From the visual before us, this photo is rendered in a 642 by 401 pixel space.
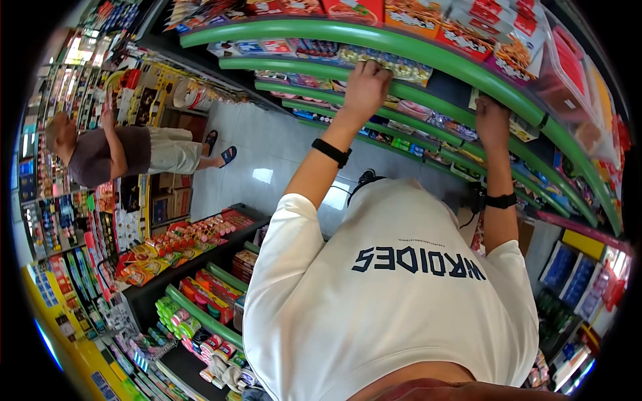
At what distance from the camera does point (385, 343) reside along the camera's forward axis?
0.536ft

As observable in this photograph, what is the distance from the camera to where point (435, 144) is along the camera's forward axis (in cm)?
89.5

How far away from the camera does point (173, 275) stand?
68.3cm

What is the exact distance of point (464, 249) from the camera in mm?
284

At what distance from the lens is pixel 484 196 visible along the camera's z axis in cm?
33.7

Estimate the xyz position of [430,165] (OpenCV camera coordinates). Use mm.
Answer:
(682, -206, 1191)

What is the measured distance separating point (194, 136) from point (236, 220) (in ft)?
2.954

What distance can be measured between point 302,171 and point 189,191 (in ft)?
6.132

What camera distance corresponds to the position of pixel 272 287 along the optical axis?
24.5 centimetres

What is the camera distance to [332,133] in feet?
1.298

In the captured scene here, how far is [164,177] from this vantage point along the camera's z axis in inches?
55.42

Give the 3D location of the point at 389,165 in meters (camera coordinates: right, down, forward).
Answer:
(0.456, -0.231, 1.398)

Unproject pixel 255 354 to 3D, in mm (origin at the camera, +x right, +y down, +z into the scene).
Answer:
(-77, 173, 168)

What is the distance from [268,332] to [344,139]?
35.3 cm

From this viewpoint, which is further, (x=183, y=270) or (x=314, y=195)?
(x=183, y=270)

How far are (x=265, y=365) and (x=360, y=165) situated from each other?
1.248 m

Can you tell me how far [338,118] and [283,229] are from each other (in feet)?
0.791

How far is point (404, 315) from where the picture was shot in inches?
7.34

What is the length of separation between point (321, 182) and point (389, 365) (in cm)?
32.8
